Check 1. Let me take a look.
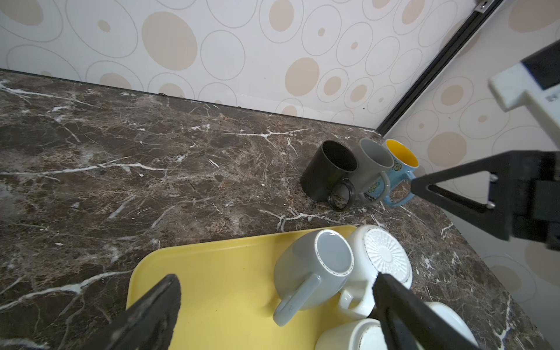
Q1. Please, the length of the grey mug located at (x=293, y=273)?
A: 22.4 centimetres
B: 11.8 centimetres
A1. B

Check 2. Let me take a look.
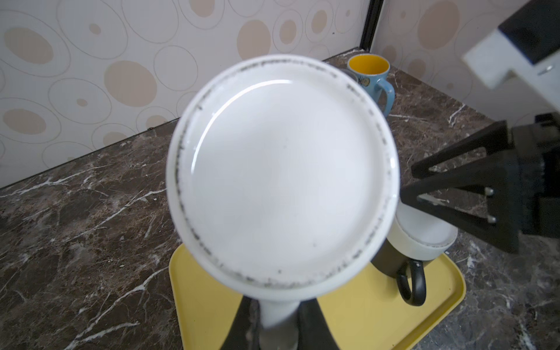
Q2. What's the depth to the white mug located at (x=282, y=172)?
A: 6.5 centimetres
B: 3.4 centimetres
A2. A

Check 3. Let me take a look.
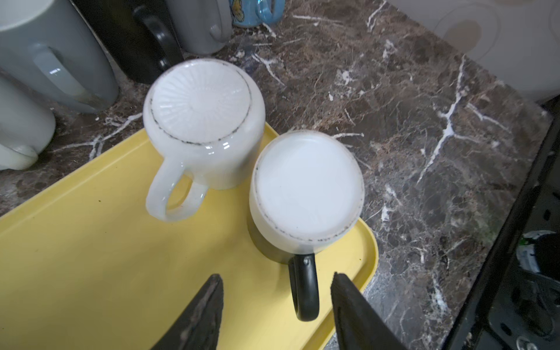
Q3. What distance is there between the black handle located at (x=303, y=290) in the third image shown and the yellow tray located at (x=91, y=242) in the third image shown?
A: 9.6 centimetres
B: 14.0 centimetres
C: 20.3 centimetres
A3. C

